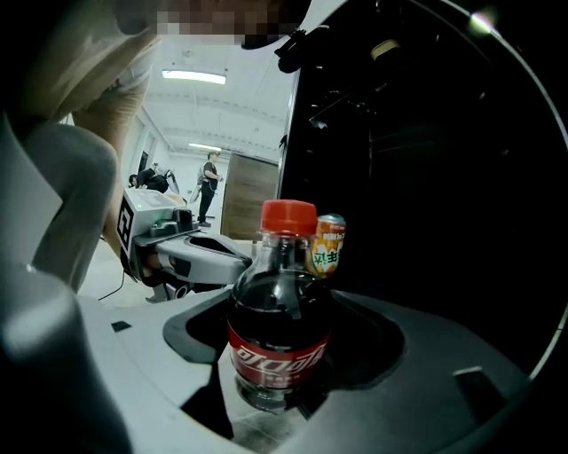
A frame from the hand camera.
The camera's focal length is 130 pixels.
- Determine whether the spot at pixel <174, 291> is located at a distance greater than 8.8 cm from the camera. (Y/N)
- Y.
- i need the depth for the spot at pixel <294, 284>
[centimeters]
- 8.8 cm.
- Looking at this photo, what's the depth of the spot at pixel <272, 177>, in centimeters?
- 87.0 cm.
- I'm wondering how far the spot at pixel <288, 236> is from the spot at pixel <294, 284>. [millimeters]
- 34 mm.
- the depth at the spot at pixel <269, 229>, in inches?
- 3.7 in.
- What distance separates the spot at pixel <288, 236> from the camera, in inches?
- 3.6 in.
